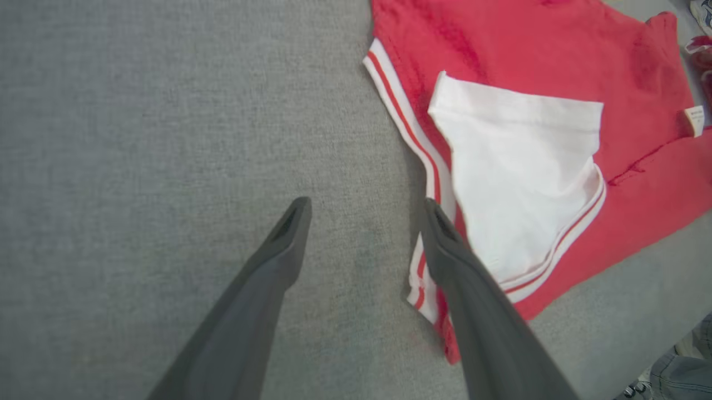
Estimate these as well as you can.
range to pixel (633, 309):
8.0 inches.
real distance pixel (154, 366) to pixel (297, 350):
2.2 inches.
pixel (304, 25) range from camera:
6.0 inches.
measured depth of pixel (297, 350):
4.7 inches.
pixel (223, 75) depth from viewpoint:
5.2 inches.
